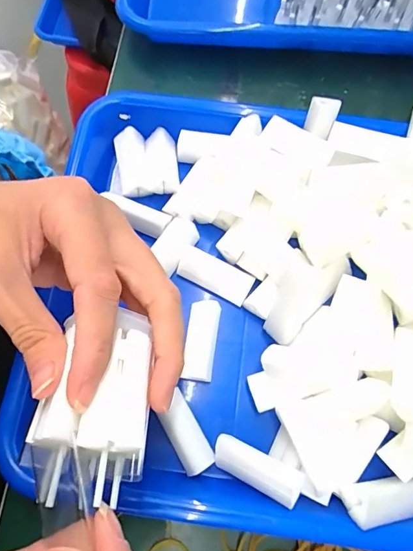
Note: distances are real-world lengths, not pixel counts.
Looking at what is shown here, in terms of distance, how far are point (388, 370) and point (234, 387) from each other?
0.083 metres

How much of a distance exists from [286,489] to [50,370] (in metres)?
0.122

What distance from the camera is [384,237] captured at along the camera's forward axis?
0.763 ft

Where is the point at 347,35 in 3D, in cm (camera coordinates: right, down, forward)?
(10.2, -17.3, 31.5)

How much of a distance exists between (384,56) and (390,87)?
24 mm

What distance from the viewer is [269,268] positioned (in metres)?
0.241

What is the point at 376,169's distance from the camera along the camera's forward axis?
0.803 ft

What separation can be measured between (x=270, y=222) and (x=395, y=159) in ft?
0.264

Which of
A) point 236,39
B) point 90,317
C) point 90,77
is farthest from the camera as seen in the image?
point 90,77

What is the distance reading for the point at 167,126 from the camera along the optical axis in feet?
0.935

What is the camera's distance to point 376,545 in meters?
0.186

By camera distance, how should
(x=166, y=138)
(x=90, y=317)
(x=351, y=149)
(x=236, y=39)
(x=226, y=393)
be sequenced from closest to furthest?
(x=90, y=317)
(x=226, y=393)
(x=351, y=149)
(x=166, y=138)
(x=236, y=39)

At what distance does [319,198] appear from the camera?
0.242m

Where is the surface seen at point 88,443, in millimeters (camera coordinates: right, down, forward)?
(-42, 59, 139)

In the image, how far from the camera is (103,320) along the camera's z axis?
143 millimetres

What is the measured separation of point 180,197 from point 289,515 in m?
0.191

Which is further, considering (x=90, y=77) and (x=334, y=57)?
(x=90, y=77)

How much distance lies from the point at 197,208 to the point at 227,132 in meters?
0.061

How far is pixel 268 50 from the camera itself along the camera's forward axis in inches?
13.28

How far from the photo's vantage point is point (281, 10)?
33.2 centimetres

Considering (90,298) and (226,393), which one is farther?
(226,393)

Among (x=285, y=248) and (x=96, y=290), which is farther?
(x=285, y=248)

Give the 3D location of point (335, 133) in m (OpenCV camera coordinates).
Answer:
(0.079, -0.086, 0.261)
